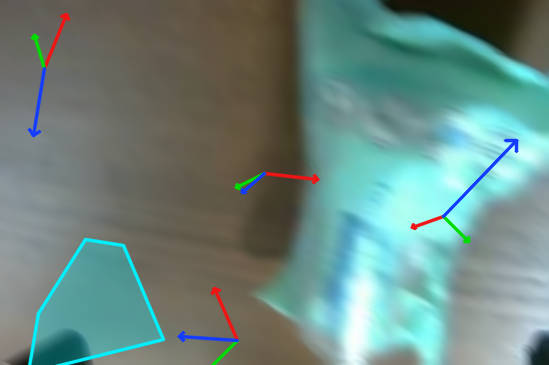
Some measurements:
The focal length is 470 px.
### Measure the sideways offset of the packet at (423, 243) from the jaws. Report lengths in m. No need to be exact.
0.03 m to the right.

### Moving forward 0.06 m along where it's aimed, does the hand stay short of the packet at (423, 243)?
No

